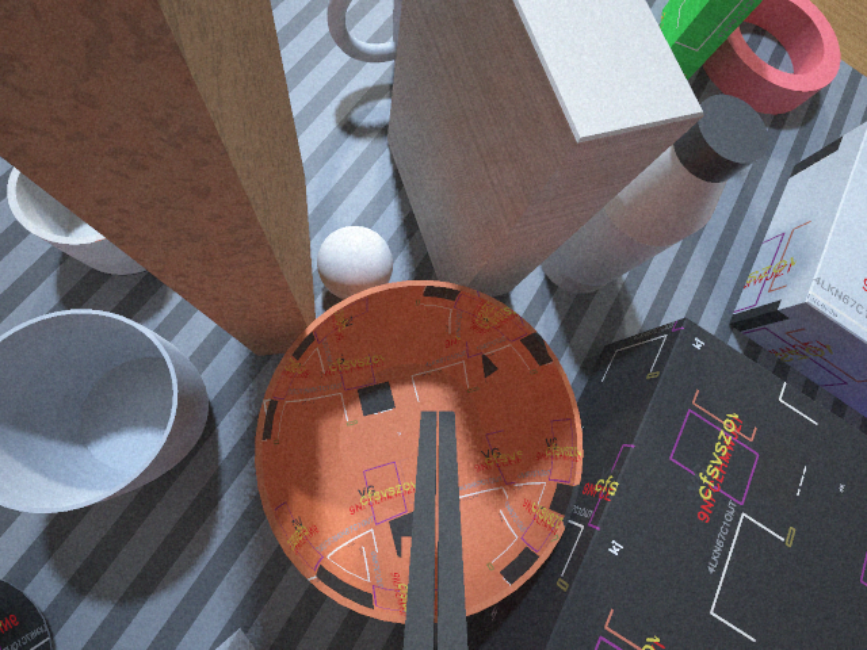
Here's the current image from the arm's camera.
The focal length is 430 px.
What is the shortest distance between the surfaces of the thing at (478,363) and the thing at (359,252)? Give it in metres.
0.013 metres
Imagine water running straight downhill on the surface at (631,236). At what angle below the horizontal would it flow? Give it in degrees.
89°
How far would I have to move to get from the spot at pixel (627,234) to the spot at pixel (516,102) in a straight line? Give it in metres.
0.102 metres
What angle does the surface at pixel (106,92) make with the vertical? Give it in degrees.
0°
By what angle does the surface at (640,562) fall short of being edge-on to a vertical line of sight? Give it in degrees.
90°
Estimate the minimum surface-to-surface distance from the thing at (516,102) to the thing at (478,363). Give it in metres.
0.006 metres
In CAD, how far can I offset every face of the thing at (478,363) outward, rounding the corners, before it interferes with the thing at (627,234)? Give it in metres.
0.060 metres
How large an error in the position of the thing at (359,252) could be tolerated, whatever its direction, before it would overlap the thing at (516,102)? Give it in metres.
0.026 metres
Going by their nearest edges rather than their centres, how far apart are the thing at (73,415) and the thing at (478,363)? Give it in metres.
0.029 metres
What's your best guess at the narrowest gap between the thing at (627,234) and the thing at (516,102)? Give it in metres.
0.027 metres
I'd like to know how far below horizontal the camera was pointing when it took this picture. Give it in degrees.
73°
